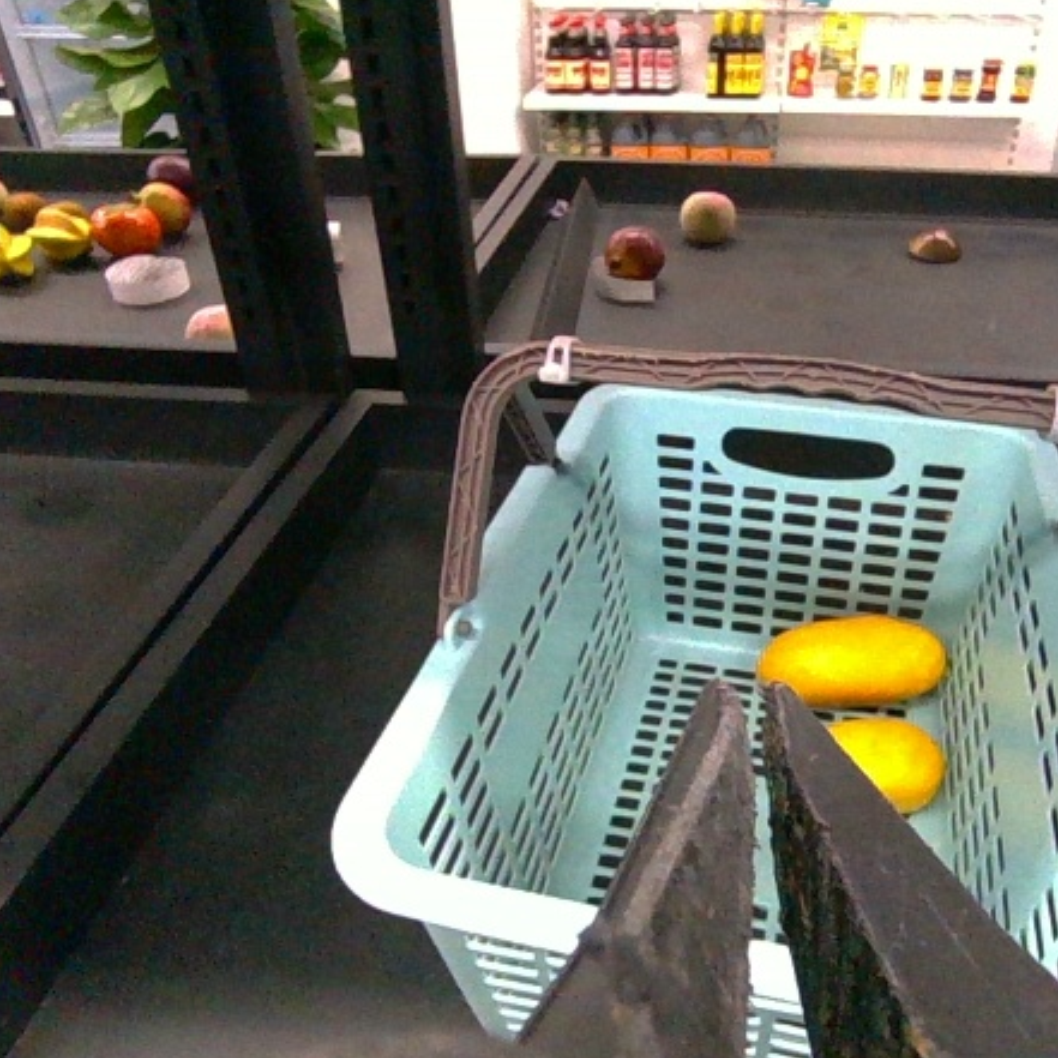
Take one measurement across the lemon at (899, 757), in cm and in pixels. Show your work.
Physical size ≈ 5.8 cm
Edges: (864, 718), (935, 797)
Size in pixels = √((935 - 864)² + (797 - 718)²) = 106 px
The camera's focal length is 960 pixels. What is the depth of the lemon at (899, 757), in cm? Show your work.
Depth = focal length × physical size / size in pixels = 960 × 5.8 / 106 = 52.5 cm
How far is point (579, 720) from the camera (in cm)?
55.4
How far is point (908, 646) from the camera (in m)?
0.601
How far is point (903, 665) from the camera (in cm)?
59.8
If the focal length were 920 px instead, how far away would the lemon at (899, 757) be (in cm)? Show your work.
Depth = focal length × physical size / size in pixels = 920 × 5.8 / 106 = 50.3 cm
